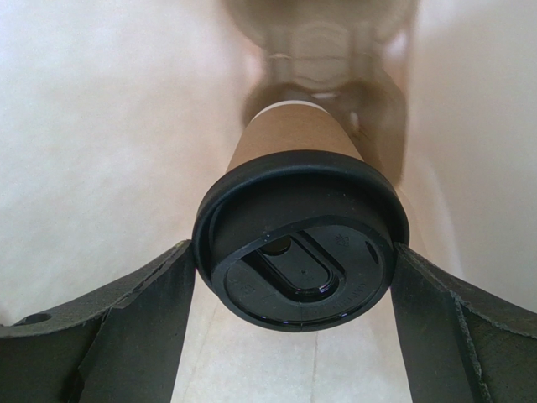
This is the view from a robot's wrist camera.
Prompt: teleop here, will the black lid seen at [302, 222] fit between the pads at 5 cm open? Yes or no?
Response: no

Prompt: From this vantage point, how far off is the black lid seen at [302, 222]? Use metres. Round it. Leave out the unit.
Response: 0.11

